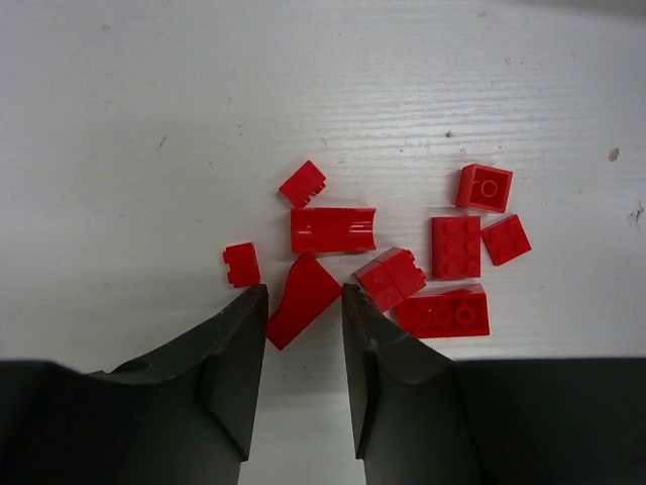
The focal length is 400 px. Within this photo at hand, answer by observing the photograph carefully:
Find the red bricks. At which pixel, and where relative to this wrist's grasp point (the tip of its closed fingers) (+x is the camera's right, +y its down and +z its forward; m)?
[333,228], offset (0.009, -0.023, -0.005)

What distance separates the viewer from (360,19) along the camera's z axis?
149 millimetres

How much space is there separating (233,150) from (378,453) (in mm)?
114

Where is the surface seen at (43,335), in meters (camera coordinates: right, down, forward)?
(-0.106, 0.033, 0.147)

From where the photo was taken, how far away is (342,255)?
0.15 meters

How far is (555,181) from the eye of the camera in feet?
0.52

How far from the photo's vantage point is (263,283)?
14.5cm

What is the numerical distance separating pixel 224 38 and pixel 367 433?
141 millimetres

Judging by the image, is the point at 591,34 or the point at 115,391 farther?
the point at 591,34

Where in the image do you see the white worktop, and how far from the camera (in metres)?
[152,122], 0.146 metres

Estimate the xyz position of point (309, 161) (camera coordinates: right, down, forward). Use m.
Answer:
(-0.006, -0.032, 0.147)

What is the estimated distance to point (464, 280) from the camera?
158 mm

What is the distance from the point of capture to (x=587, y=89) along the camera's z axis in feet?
0.52

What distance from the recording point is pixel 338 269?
0.506ft

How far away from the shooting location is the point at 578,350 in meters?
0.16

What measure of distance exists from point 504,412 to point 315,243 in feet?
0.37

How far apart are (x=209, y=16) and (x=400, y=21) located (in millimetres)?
72

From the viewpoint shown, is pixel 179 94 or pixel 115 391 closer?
pixel 115 391
